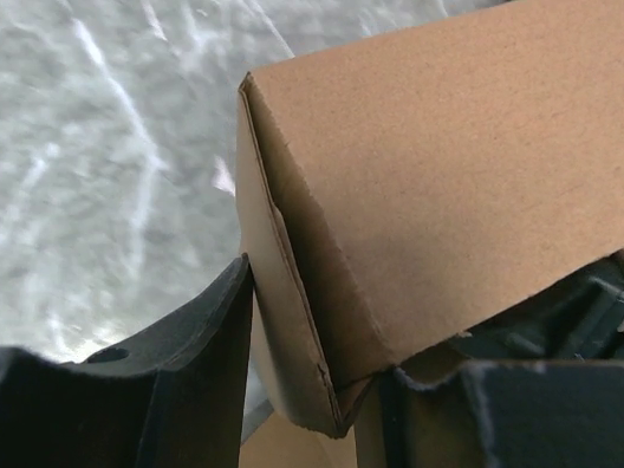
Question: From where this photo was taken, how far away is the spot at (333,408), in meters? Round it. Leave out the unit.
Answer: 0.08

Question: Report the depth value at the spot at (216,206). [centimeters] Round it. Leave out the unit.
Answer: 26

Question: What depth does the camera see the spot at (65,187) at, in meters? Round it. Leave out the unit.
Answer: 0.24

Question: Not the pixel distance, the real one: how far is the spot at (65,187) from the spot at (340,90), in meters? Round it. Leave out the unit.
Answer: 0.20

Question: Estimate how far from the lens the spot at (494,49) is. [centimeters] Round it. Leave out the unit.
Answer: 9

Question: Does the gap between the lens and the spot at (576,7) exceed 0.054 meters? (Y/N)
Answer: Y.

